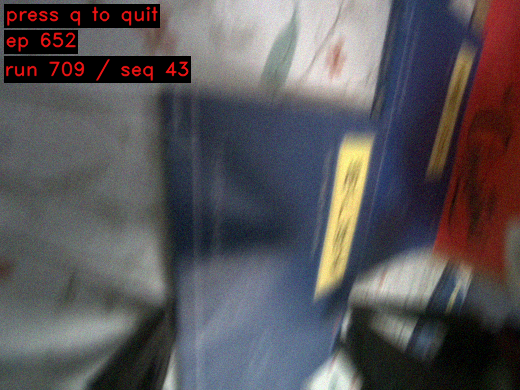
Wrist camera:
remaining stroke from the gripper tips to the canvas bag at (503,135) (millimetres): 123
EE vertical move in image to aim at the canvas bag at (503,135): up
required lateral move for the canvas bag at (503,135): right
